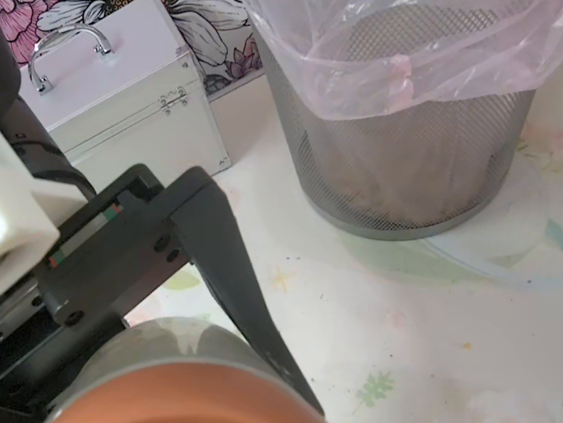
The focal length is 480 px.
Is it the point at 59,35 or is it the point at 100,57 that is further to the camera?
the point at 59,35

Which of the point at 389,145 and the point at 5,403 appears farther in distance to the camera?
the point at 389,145

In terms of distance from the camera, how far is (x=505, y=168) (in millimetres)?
506

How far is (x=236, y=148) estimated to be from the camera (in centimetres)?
63.7

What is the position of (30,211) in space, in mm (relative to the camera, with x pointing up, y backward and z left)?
(0, -98, 56)

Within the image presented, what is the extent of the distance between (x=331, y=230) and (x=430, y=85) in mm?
217

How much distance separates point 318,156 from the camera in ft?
1.54

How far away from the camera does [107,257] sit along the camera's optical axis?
0.15 m

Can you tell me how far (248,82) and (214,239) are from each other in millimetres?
589

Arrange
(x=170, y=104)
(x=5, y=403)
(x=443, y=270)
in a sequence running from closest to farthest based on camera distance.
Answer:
(x=5, y=403), (x=443, y=270), (x=170, y=104)

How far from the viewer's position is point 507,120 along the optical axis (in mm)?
439

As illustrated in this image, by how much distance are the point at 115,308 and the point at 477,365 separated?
1.172ft

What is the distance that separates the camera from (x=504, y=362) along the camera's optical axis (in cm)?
43.1

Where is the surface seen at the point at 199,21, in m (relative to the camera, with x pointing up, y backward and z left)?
(0.246, -0.690, 0.123)

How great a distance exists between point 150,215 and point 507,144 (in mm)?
405

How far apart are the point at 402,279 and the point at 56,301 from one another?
39.1cm

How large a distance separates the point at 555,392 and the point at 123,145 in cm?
45.6

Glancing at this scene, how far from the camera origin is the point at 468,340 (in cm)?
44.6

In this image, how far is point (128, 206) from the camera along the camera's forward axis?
15.8cm

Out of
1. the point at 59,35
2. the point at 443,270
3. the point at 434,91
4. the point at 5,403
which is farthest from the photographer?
the point at 59,35

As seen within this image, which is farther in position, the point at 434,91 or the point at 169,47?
the point at 169,47

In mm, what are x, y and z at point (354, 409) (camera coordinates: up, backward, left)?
(-162, -422, -60)

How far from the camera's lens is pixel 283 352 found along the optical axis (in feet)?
0.52
